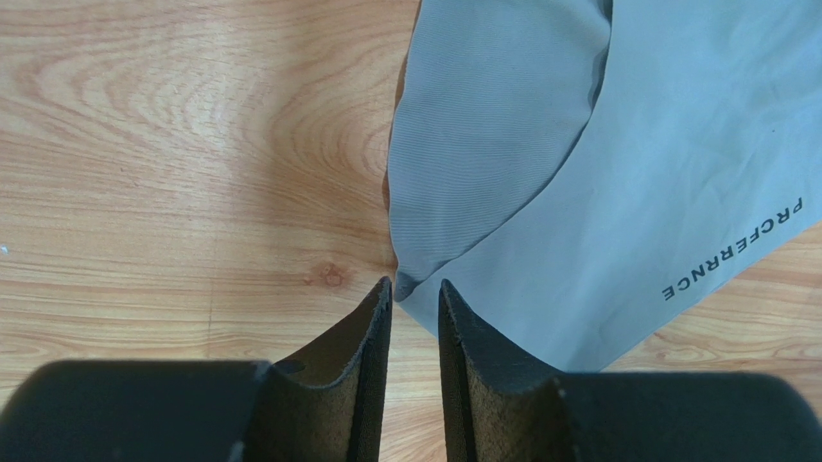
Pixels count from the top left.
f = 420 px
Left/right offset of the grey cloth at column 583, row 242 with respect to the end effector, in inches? Right: 2.8in
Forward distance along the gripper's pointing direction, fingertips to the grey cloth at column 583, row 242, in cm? Approx. 3.0cm
